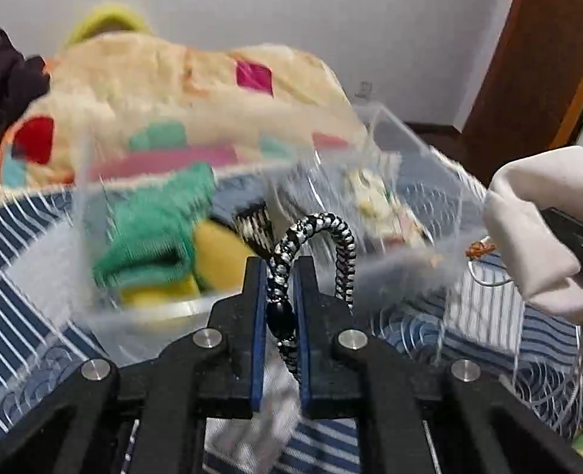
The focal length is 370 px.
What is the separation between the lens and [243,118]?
27.4 cm

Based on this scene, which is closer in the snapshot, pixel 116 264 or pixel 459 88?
pixel 116 264

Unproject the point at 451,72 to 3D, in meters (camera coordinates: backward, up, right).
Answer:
(-1.933, 0.978, 1.007)

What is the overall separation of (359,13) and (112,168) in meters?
1.641

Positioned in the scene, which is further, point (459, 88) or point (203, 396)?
point (459, 88)

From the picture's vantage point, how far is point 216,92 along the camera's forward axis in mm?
629

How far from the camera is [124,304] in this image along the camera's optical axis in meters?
0.180

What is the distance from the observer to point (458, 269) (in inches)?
9.87

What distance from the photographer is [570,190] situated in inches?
4.89

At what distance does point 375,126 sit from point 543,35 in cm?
205.2

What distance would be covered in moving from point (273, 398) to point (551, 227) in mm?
168

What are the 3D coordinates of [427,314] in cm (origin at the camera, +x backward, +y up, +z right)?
(-25.6, -6.0, 10.0)

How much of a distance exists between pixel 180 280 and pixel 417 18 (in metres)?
1.956

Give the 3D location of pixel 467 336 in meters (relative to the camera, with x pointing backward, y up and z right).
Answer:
(-0.247, -0.080, 0.131)

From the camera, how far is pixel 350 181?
237mm

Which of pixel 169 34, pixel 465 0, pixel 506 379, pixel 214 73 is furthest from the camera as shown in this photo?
pixel 465 0

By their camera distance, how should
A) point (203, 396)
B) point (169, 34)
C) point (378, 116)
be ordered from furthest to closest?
point (169, 34)
point (378, 116)
point (203, 396)

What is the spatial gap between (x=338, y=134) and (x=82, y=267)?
24.9cm

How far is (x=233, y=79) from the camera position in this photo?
2.223 ft

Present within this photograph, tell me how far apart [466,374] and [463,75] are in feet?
7.961

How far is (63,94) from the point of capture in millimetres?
523

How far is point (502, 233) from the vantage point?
0.131 m

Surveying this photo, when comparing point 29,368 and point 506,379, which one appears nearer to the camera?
point 29,368
